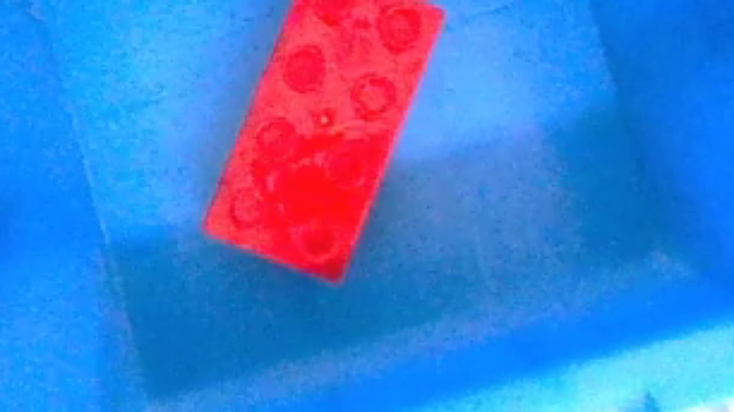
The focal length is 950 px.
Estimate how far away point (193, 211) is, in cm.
21.8
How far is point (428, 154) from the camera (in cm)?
22.2
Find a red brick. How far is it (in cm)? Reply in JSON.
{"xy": [322, 120], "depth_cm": 20.1}
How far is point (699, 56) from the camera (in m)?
0.176
